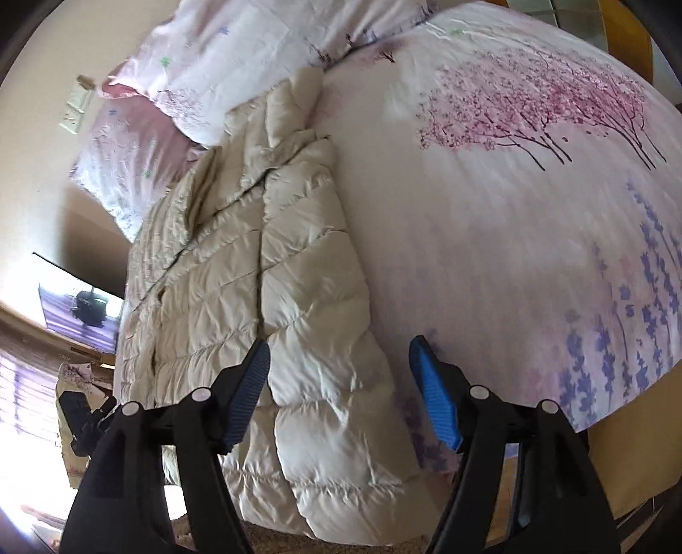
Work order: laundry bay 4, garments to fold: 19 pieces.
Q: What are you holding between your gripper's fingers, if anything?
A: My gripper's fingers are open and don't appear to be holding anything.
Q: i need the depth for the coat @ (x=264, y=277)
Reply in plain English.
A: It's 19.2 centimeters away.
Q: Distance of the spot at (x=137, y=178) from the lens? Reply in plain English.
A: Approximately 46.6 centimeters.
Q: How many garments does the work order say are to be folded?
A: The work order says 19 pieces are to be folded.
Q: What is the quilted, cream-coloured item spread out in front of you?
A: It is a padded coat or jacket.
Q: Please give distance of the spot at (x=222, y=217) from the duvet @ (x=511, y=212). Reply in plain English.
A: That's roughly 26.8 centimeters.
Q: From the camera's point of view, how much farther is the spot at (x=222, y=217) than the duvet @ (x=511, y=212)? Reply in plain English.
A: Around 13.9 centimeters, I think.
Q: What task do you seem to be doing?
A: I seem to be handling or folding a garment laid out on a bed.
